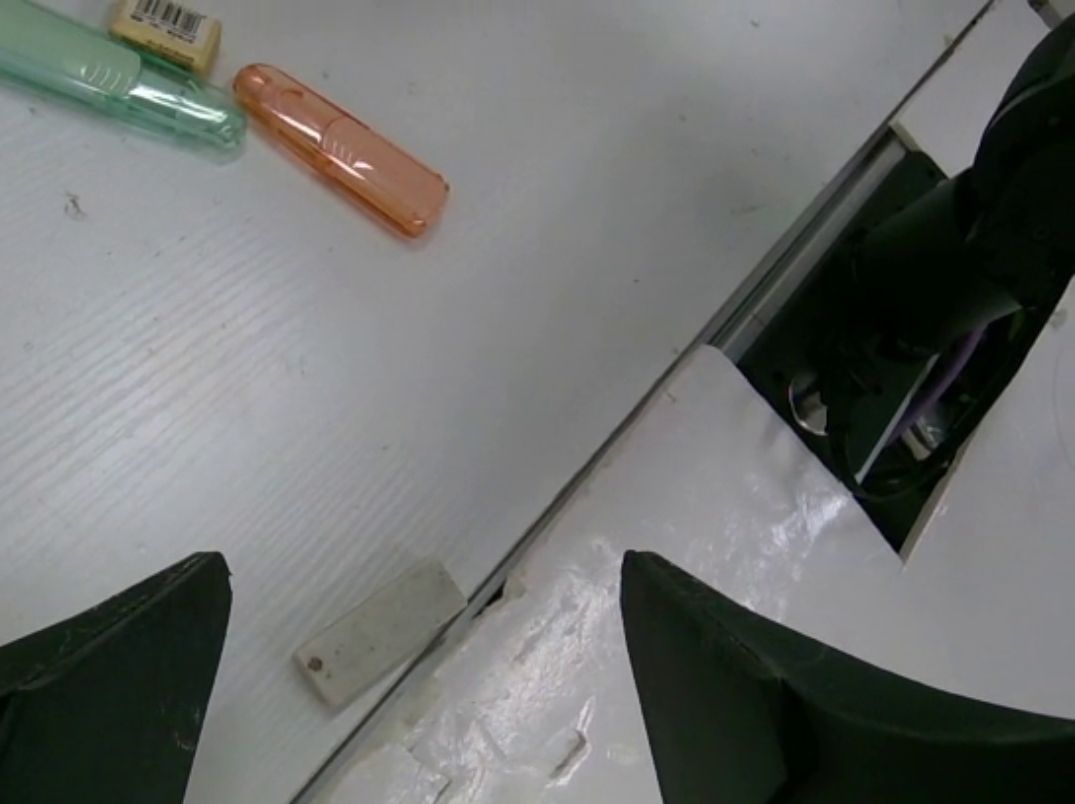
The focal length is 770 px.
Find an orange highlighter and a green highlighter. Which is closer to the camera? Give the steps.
Orange highlighter: pixel (385, 178), depth ≈ 27.6 cm
Green highlighter: pixel (24, 40), depth ≈ 24.0 cm
Compare the depths: 24.0 < 27.6
Answer: green highlighter
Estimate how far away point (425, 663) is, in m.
0.250
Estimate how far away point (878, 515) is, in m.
0.338
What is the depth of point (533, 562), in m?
0.271
